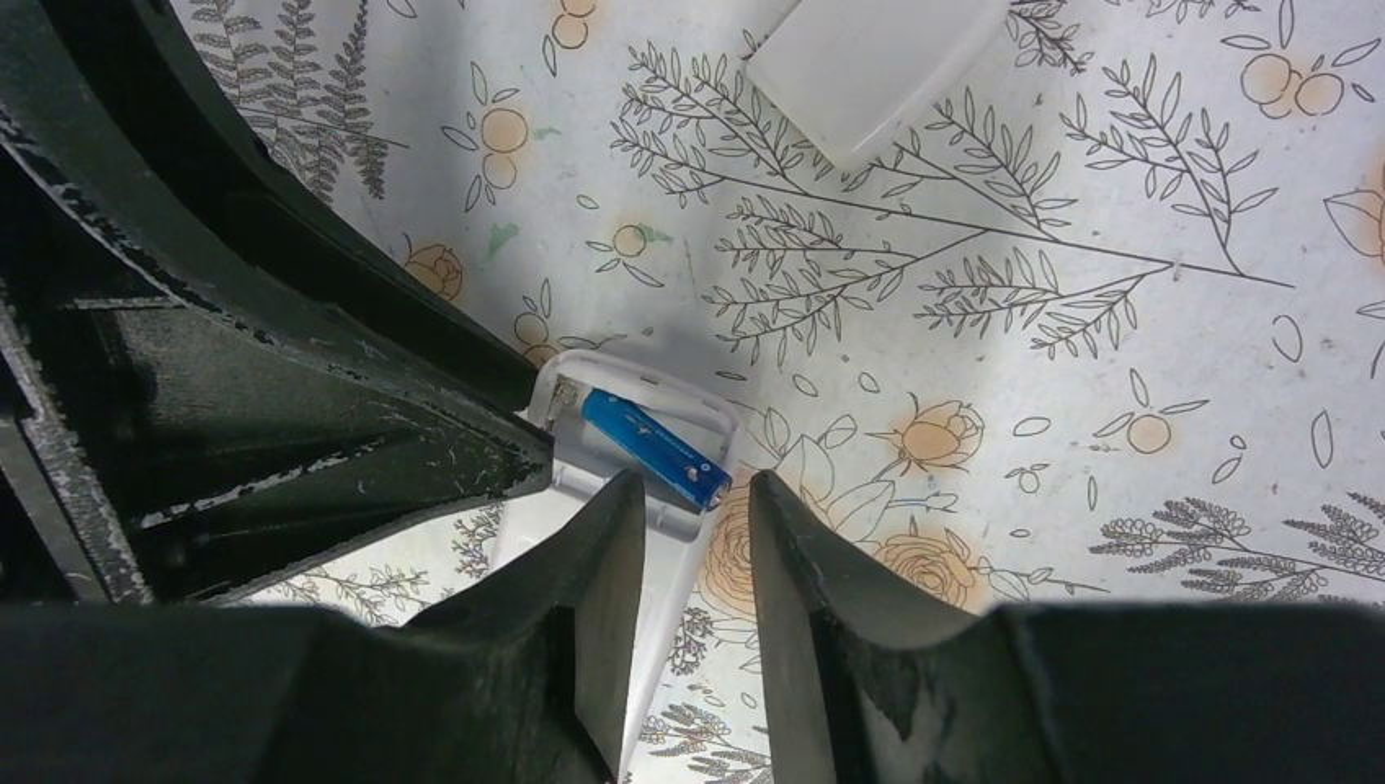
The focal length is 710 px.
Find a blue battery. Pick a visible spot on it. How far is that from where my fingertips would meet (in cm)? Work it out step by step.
Where the fingertips would meet: at (695, 487), depth ≈ 14.9 cm
Blue battery: at (618, 417), depth ≈ 17.2 cm
Forward = object depth - fingertip depth = 17.2 - 14.9 = 2.3 cm
Right of the fingertips ≈ -1.9 cm
Down from the fingertips ≈ -1.4 cm
Straight-line distance = sqrt(forward^2 + right^2 + down^2) = sqrt(2.3^2 + (-1.9)^2 + (-1.4)^2) = 3.3 cm
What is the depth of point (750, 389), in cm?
18.1
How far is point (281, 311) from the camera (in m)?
0.116
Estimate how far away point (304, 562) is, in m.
0.141
